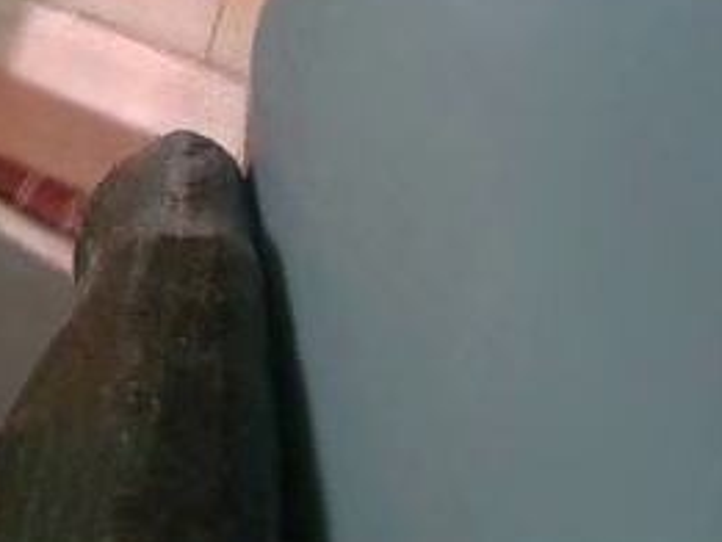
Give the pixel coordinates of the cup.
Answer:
(659,275)

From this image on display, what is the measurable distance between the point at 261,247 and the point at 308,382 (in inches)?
0.49

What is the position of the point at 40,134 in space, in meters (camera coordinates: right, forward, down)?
(-0.126, 0.428, -0.053)

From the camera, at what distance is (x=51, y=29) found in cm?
44.6

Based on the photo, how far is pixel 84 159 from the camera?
42.2 centimetres

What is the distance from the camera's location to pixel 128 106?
453 mm

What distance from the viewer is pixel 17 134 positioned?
42.2cm

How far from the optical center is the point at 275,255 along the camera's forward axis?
75 millimetres

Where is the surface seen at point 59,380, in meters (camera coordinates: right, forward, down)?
(-0.017, 0.064, 0.006)

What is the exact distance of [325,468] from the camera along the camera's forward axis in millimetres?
66

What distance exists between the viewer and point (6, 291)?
396mm

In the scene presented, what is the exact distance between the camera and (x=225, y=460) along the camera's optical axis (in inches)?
2.42
